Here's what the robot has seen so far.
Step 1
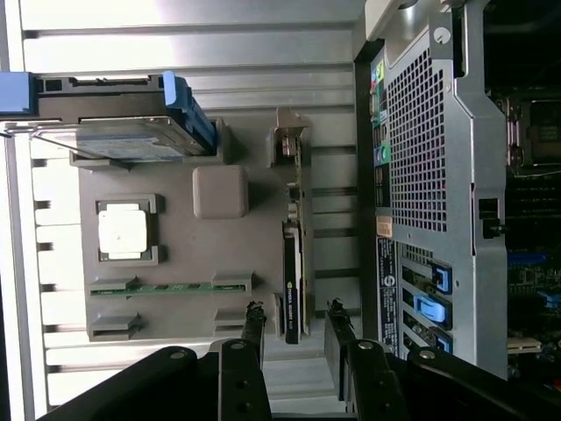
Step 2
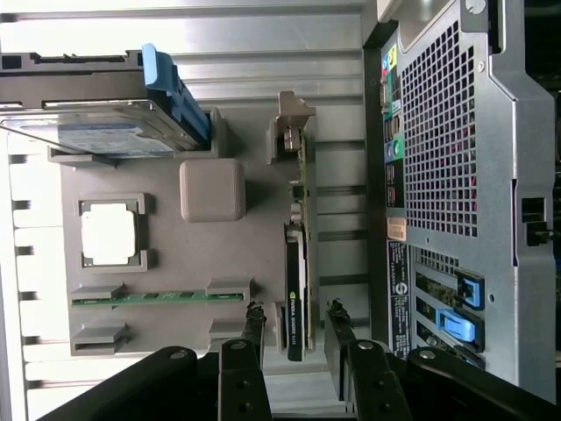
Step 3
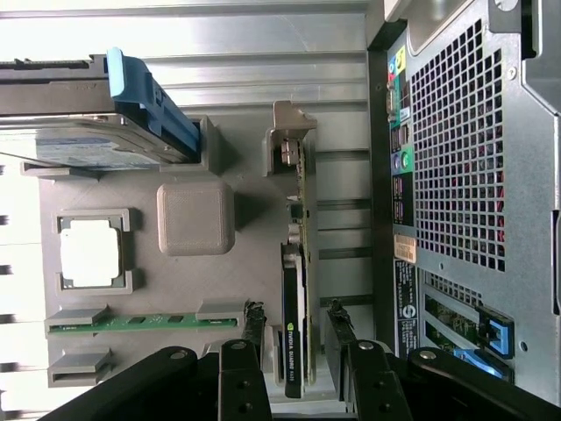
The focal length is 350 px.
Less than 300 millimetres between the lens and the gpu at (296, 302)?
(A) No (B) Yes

(B) Yes

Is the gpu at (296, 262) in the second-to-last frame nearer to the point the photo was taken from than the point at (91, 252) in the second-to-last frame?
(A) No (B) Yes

(B) Yes

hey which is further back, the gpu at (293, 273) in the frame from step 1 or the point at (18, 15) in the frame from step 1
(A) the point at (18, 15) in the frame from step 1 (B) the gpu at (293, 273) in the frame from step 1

(A) the point at (18, 15) in the frame from step 1

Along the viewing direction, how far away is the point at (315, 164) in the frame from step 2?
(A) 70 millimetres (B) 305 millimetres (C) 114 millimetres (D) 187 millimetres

(B) 305 millimetres

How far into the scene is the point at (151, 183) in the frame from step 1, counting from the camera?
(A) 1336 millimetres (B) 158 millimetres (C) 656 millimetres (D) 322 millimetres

(D) 322 millimetres

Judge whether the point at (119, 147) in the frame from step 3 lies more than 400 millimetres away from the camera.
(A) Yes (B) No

(B) No

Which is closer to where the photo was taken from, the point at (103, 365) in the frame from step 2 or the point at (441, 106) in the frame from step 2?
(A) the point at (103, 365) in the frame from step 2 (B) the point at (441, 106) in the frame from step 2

(B) the point at (441, 106) in the frame from step 2

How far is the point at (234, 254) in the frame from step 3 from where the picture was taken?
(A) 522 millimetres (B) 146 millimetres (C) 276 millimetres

(C) 276 millimetres

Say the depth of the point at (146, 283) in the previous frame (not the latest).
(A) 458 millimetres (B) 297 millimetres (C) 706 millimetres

(B) 297 millimetres

